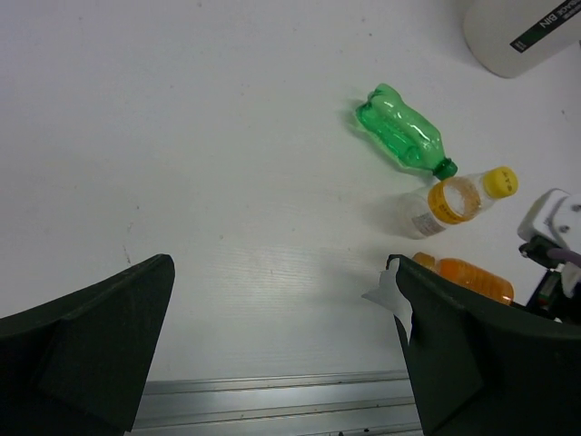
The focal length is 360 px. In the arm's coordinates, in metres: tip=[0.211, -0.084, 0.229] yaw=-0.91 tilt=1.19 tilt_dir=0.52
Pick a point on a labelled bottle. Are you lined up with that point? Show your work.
Labelled bottle: at (455, 200)
Spot straight below the gripper: (214, 298)
Error right in the picture ~ 0.251 m
Error up in the picture ~ 0.108 m
Picture right, in the arm's axes = (cos(yaw), sin(yaw)) = (cos(-0.91), sin(-0.91)) = (0.614, -0.790)
Picture up, in the arm's axes = (-sin(yaw), cos(yaw)) = (0.790, 0.614)
Move = error right * picture right + error up * picture up = 0.251 * (0.614, -0.790) + 0.108 * (0.790, 0.614) = (0.239, -0.132) m
New position = tip + move = (0.211, -0.084) + (0.239, -0.132) = (0.450, -0.216) m
Distance to move = sqrt(0.239**2 + (-0.132)**2) = 0.273 m
Lined up (within 0.02 m)? 0.273 >= 0.02, so no
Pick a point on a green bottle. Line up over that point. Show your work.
Green bottle: at (412, 141)
Spot straight below the gripper: (214, 298)
Error right in the picture ~ 0.240 m
Error up in the picture ~ 0.204 m
Picture right, in the arm's axes = (cos(yaw), sin(yaw)) = (cos(-0.91), sin(-0.91)) = (0.614, -0.790)
Picture up, in the arm's axes = (-sin(yaw), cos(yaw)) = (0.790, 0.614)
Move = error right * picture right + error up * picture up = 0.240 * (0.614, -0.790) + 0.204 * (0.790, 0.614) = (0.309, -0.064) m
New position = tip + move = (0.211, -0.084) + (0.309, -0.064) = (0.520, -0.148) m
Distance to move = sqrt(0.309**2 + (-0.064)**2) = 0.316 m
Lined up to begin with (within 0.02 m)? 0.316 >= 0.02, so no
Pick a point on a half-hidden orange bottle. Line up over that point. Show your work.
Half-hidden orange bottle: at (458, 272)
Spot straight below the gripper: (214, 298)
Error right in the picture ~ 0.275 m
Error up in the picture ~ 0.032 m
Picture right, in the arm's axes = (cos(yaw), sin(yaw)) = (cos(-0.91), sin(-0.91)) = (0.614, -0.790)
Picture up, in the arm's axes = (-sin(yaw), cos(yaw)) = (0.790, 0.614)
Move = error right * picture right + error up * picture up = 0.275 * (0.614, -0.790) + 0.032 * (0.790, 0.614) = (0.194, -0.198) m
New position = tip + move = (0.211, -0.084) + (0.194, -0.198) = (0.405, -0.282) m
Distance to move = sqrt(0.194**2 + (-0.198)**2) = 0.277 m
Lined up to begin with (within 0.02 m)? 0.277 >= 0.02, so no
